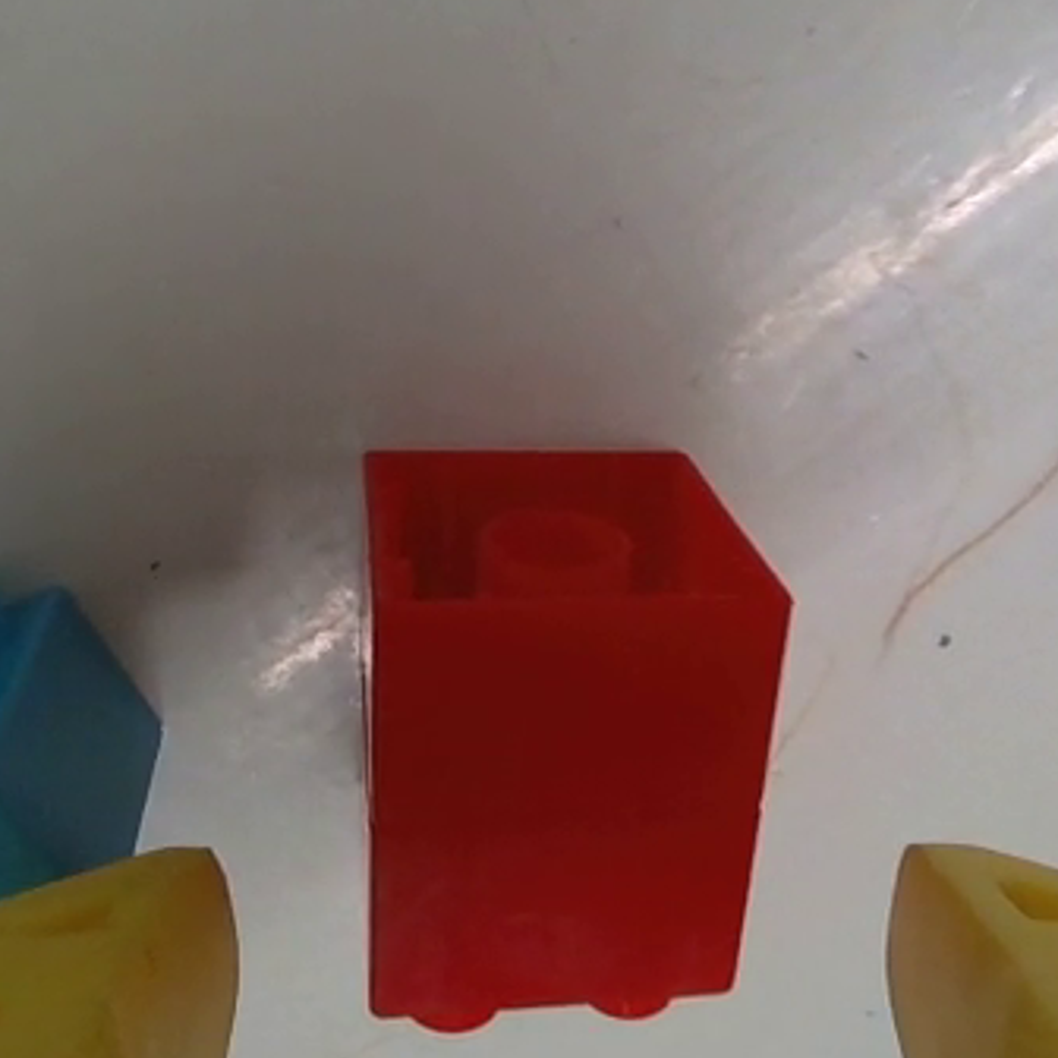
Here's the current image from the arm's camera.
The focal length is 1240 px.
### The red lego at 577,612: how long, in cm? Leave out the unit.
4.8

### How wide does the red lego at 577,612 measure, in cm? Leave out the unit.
3.0

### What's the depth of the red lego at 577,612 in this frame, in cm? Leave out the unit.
9.0

